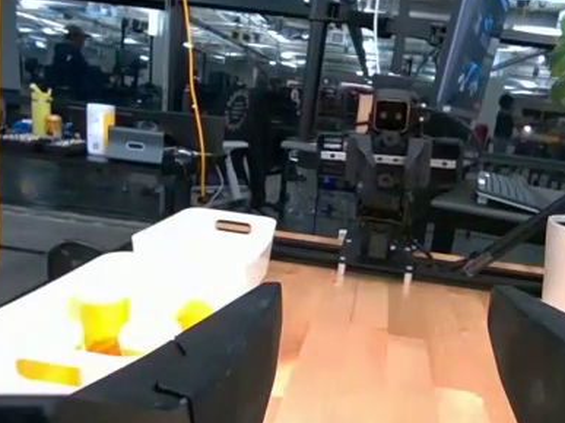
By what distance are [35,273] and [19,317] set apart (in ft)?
8.540

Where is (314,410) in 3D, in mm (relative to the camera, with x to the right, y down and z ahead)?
(28, 174, 406)

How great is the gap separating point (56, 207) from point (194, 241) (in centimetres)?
339.6

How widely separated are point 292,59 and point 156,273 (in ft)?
10.634

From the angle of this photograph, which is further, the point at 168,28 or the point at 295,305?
the point at 168,28

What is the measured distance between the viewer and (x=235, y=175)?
294.7 cm

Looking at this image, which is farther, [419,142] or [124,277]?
[419,142]

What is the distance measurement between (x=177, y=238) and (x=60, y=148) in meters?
1.616

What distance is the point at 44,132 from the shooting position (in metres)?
2.467

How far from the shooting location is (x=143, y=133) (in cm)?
211.4

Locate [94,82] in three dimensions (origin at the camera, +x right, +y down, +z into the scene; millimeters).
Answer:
(-1373, -952, 3729)

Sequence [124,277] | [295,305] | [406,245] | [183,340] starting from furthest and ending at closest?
[406,245]
[295,305]
[124,277]
[183,340]

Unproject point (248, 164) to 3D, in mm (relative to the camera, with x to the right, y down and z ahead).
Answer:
(-213, -316, 3247)

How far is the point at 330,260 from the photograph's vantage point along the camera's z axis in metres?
0.769

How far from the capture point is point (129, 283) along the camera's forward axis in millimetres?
522

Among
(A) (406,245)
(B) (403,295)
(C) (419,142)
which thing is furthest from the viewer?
(A) (406,245)

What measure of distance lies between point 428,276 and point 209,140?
1936 millimetres

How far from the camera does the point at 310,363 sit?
1.576 ft

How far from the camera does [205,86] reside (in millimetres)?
3632

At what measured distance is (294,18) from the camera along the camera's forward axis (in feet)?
11.470

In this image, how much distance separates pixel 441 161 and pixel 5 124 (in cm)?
246.2

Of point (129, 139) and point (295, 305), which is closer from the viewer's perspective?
point (295, 305)

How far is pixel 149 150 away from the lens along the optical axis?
210.7cm
